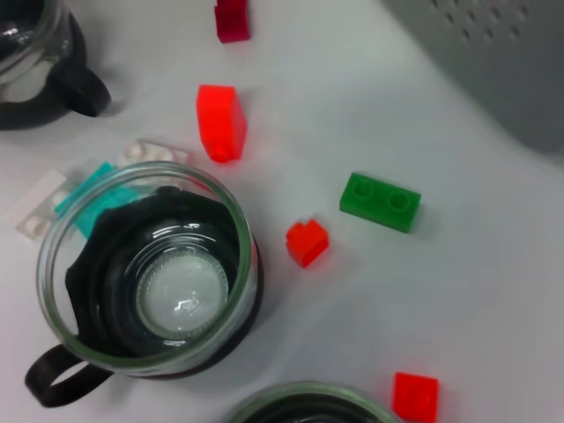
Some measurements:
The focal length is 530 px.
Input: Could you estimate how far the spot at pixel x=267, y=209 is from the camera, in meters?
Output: 0.24 meters
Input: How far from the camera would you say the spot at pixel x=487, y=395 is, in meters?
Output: 0.20 meters
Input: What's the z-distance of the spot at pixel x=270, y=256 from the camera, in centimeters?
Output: 23 centimeters
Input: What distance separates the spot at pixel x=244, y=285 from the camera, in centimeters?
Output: 19 centimeters
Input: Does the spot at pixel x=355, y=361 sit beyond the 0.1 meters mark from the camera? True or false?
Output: True
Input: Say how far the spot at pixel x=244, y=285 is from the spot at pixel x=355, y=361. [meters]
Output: 0.06 meters
